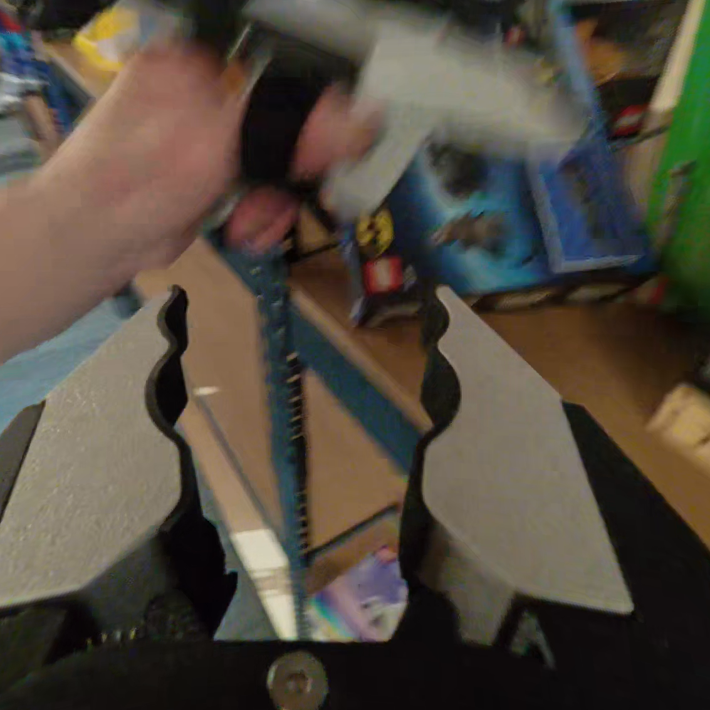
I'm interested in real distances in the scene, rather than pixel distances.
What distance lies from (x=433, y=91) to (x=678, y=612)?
0.433 ft

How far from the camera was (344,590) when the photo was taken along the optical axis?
2.297 ft

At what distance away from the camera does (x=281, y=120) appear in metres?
0.152

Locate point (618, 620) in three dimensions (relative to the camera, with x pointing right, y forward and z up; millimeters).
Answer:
(30, 64, -31)

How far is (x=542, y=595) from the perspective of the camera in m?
0.065

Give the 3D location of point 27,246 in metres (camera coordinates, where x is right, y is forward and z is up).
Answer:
(-0.145, 0.206, 0.048)

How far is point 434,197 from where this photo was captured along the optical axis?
1.063 ft

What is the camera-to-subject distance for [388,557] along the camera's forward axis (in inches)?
28.87

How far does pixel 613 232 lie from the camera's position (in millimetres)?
339

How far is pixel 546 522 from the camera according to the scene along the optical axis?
74 mm

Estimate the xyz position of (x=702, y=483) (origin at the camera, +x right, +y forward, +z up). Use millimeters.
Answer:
(166, 268, -61)

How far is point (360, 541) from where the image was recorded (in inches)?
31.04

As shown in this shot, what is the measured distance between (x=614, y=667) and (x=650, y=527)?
23 millimetres

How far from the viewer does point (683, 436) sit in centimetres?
27.7
